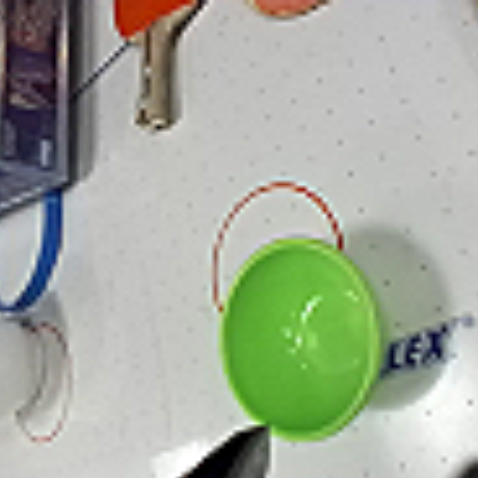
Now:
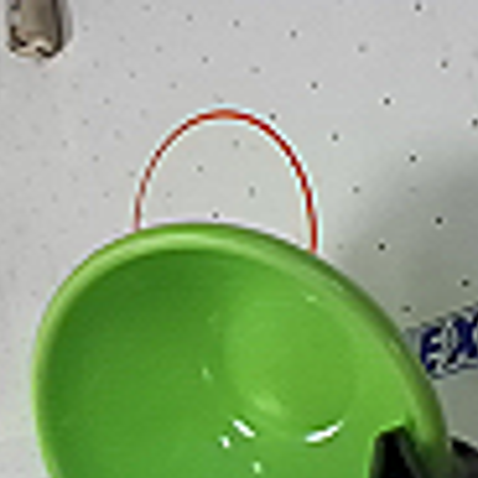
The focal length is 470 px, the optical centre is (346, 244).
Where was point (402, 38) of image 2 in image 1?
[409, 153]
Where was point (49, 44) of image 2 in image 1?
[164, 122]
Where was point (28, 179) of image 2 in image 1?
[132, 214]
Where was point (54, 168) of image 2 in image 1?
[155, 209]
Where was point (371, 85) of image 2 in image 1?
[387, 179]
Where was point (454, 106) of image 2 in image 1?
[437, 199]
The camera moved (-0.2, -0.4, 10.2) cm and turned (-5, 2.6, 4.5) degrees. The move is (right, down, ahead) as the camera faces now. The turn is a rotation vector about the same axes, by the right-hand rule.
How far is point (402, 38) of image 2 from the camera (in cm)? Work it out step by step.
Same point in image 1: (409, 153)
Lens distortion: small
Without the rotation = (409, 153) rotated by (5, -2.6, -4.5) degrees = (379, 106)
Shift in y = 106 − 38 = 68 px
Pixels from centre = 106 − 244 = -138 px
Depth = (focal length × move down − pixels from centre × move ahead) ÷ shift = (470 × (-0.4) − (-138) × 10.2) ÷ 68 = (-188 − (-1407.6)) ÷ 68 = 1219.6 ÷ 68 = 17.9 cm
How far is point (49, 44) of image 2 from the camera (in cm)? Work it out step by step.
Same point in image 1: (164, 122)
Lens distortion: small
Without the rotation = (164, 122) rotated by (5, -2.6, -4.5) degrees = (123, 91)
Shift in x = 123 − 49 = 74 px
Pixels from centre = 123 − 346 = -223 px
Depth = (focal length × move right − pixels from centre × move ahead) ÷ shift = (470 × (-0.2) − (-223) × 10.2) ÷ 74 = (-94 − (-2274.6)) ÷ 74 = 2180.6 ÷ 74 = 29.5 cm
